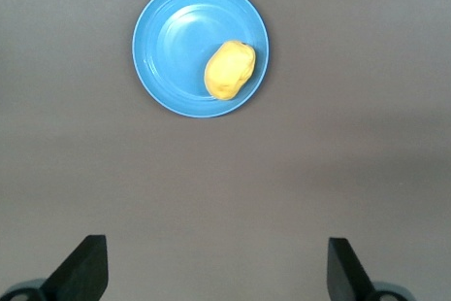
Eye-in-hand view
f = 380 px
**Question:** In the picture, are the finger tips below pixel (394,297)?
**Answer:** No.

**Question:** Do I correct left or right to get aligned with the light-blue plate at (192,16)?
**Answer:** I'd say left.

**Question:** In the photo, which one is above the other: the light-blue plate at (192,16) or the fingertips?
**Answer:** In the photo, the light-blue plate at (192,16) is above the fingertips.

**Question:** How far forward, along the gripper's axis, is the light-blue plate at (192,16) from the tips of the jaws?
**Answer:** 41.3 cm from the fingertips.

